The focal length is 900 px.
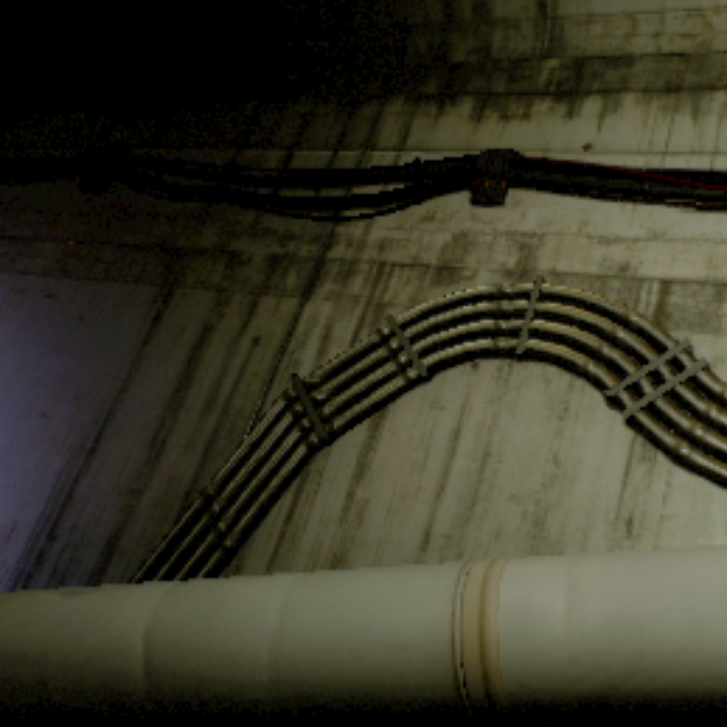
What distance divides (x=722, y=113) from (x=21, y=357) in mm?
4526

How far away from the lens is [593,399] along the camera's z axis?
423cm

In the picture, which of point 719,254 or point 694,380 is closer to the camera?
point 694,380

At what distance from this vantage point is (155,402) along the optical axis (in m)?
5.32

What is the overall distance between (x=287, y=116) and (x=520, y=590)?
14.0 feet

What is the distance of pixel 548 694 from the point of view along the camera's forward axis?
262 cm

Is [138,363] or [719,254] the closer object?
[719,254]

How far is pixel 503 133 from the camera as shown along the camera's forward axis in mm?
5271

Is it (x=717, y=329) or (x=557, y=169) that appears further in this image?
(x=557, y=169)

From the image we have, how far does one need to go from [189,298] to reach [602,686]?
376 cm

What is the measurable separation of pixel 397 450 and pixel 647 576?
80.6 inches

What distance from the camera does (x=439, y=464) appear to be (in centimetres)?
440

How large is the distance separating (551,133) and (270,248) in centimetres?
184

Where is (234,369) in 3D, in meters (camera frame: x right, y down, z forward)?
(-0.71, 0.01, 5.21)

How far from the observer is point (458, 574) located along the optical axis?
2.87 meters

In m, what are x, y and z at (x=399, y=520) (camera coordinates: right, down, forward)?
(0.19, 0.74, 4.35)

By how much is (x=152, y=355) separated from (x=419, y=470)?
1961 millimetres

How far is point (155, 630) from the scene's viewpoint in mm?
3149

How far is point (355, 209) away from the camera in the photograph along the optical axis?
214 inches

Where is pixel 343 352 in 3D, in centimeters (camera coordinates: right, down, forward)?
(-8, -8, 486)

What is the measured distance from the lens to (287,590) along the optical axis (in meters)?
3.07

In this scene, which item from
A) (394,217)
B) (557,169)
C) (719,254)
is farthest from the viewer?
(394,217)

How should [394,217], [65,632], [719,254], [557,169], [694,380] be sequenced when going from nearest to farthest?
[65,632] < [694,380] < [719,254] < [557,169] < [394,217]
